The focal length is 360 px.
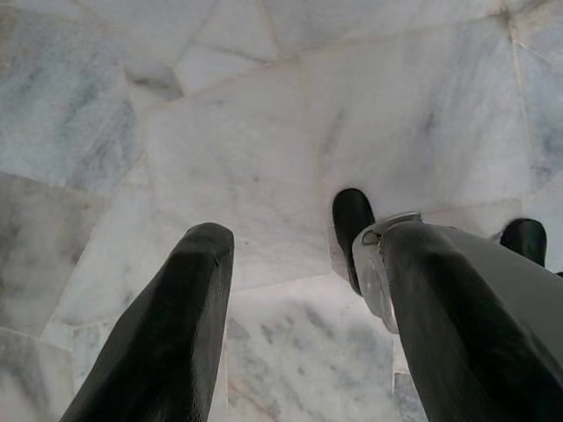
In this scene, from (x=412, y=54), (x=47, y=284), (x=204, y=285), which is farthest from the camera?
(x=47, y=284)

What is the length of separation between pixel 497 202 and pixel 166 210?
23.83 inches

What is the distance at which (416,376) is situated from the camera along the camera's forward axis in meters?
0.080

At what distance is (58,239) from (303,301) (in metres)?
0.509

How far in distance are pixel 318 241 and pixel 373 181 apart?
0.146 meters

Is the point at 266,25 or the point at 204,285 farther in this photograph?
the point at 266,25

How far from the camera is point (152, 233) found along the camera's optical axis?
69.7 centimetres

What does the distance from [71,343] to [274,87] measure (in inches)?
26.08

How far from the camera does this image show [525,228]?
0.609m

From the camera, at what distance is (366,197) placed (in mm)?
641

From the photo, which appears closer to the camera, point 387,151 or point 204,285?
point 204,285

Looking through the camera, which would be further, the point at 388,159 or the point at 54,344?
the point at 54,344

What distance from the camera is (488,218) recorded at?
628mm

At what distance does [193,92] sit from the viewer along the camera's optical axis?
0.666m

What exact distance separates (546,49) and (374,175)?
14.08 inches

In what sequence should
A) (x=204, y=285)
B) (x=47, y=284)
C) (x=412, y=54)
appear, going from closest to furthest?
(x=204, y=285)
(x=412, y=54)
(x=47, y=284)

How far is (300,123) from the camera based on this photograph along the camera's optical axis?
2.131ft

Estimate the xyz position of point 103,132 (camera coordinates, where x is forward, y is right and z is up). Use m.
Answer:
(0.696, -0.353, 0.151)

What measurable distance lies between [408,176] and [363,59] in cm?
22.2

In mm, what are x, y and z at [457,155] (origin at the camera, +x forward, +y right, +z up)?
(626, 306, 96)

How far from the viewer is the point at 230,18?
646 mm

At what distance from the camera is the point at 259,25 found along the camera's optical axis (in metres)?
0.642

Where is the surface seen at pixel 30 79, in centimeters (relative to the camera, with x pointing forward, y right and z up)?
(70.8, -50.5, 25.9)
